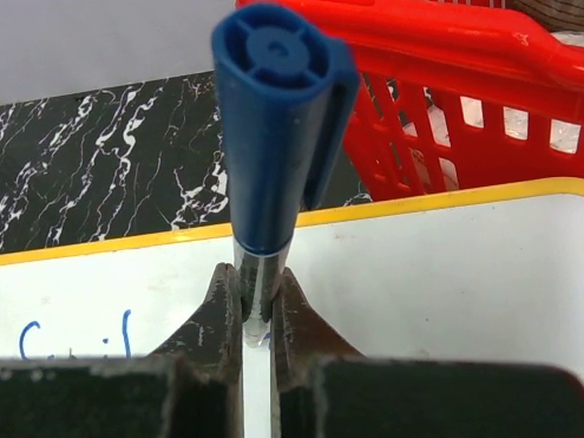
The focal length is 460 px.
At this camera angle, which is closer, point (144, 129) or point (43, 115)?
point (144, 129)

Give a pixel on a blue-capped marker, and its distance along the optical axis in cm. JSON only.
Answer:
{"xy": [271, 109], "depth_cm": 4.6}

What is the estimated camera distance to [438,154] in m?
0.206

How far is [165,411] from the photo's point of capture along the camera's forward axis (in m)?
0.039

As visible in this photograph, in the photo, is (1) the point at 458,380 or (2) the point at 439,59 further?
(2) the point at 439,59

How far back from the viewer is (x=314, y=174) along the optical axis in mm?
69

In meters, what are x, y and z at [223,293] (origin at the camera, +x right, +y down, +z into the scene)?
(-0.017, 0.019, 0.116)

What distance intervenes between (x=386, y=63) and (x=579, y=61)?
61 millimetres

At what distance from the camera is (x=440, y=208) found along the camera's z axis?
179 millimetres

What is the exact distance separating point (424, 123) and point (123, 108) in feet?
1.635

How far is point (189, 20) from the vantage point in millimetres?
518

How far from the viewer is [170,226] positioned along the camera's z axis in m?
0.456

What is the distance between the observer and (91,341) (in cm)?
22.6

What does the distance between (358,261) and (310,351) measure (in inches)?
4.35

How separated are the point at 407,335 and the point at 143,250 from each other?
0.127 meters

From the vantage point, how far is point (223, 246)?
0.209 m

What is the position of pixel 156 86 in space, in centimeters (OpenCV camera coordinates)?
(-17.8, -17.3, 59.5)

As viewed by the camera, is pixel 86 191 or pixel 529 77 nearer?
pixel 529 77
